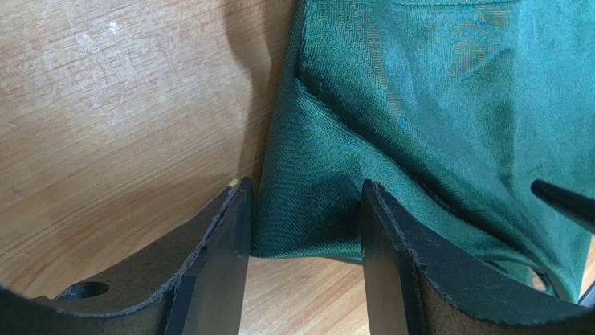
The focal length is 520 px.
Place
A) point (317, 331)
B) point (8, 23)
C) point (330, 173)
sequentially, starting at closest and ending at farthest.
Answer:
point (8, 23) < point (330, 173) < point (317, 331)

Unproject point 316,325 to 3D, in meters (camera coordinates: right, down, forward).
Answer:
(0.007, 0.055, 0.186)

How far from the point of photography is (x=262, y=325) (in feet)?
0.562

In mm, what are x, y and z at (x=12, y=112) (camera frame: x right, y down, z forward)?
(-63, -12, 115)

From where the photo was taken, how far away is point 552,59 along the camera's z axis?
9.61 inches

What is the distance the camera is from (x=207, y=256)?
0.090 m

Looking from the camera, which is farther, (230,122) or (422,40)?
(422,40)

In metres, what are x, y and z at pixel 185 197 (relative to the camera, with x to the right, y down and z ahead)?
(-0.031, 0.008, 0.145)

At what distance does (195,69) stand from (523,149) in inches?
6.42

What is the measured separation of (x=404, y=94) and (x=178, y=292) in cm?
12.0

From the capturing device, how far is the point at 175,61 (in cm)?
13.5

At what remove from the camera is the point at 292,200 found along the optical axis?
15.7cm

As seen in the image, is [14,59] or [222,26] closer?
[14,59]

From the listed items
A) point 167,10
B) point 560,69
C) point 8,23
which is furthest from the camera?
point 560,69

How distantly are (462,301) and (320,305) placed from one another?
121mm

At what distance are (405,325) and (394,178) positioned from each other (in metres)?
0.105

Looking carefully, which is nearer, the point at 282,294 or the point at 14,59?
the point at 14,59

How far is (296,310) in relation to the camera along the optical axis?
179 millimetres

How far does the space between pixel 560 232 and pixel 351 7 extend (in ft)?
0.578

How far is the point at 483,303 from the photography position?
6.8 centimetres

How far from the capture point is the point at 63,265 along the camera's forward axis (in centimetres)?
12.9

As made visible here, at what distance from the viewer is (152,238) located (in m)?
0.142
